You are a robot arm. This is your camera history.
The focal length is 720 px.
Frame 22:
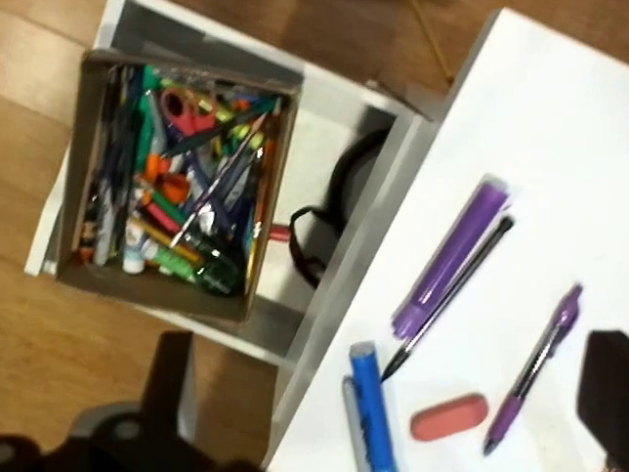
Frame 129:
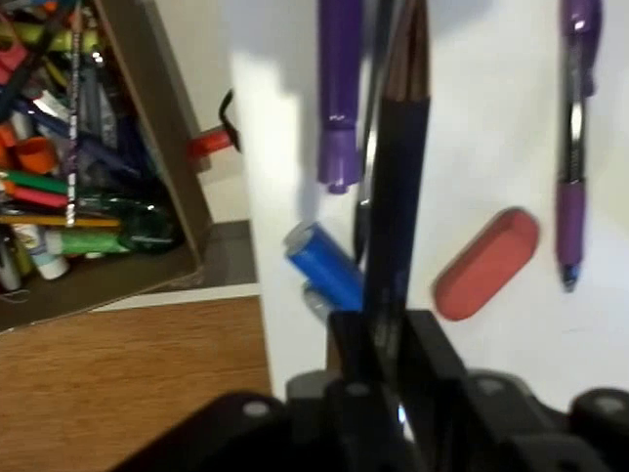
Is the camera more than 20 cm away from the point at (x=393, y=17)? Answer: Yes.
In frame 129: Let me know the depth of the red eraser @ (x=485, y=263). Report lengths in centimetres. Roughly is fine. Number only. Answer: 33
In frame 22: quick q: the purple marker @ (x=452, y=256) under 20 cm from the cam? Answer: No.
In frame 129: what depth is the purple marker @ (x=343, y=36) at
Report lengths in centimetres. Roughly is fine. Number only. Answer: 28
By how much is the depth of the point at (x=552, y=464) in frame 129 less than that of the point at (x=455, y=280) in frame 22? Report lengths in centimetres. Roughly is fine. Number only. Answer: 41
